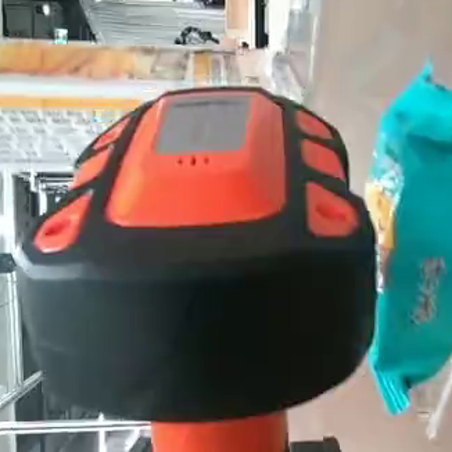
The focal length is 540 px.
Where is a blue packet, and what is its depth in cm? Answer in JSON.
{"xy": [436, 162], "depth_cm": 17.0}
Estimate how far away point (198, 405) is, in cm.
7.6
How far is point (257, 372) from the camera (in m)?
0.076
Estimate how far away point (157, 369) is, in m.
0.073
